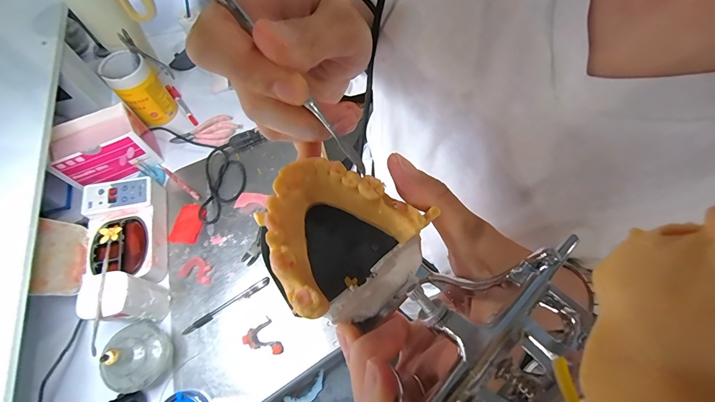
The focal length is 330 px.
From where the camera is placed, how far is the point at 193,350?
0.528 m

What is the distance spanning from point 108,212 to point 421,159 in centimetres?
57.0

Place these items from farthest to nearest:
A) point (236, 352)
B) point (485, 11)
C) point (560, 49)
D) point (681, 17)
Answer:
point (236, 352) > point (485, 11) > point (560, 49) > point (681, 17)

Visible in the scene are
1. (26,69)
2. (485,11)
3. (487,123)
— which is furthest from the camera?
(26,69)

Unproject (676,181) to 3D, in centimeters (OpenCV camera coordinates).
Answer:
(14.9, -0.9, 15.2)

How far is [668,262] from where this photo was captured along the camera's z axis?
0.059 metres

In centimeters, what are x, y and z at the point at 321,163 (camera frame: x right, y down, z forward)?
(-1.7, -1.8, 15.2)

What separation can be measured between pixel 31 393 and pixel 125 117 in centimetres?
47.7

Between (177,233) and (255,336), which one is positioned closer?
(255,336)

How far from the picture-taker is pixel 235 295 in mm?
564

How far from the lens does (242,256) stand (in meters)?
0.596

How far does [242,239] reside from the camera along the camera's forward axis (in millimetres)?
609

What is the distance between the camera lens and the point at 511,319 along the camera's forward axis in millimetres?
110

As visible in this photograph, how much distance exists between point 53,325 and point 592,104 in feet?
2.495

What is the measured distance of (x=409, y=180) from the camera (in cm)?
15.1

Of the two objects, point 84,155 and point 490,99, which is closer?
point 490,99

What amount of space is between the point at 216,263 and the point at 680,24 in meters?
0.628

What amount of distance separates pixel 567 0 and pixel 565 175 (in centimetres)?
9.0

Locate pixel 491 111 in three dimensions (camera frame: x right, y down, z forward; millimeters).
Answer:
(87, -58, 210)

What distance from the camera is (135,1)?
87.9 cm

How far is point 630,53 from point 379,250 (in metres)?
0.150

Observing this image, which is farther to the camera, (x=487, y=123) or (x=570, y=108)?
(x=487, y=123)

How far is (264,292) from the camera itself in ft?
1.860
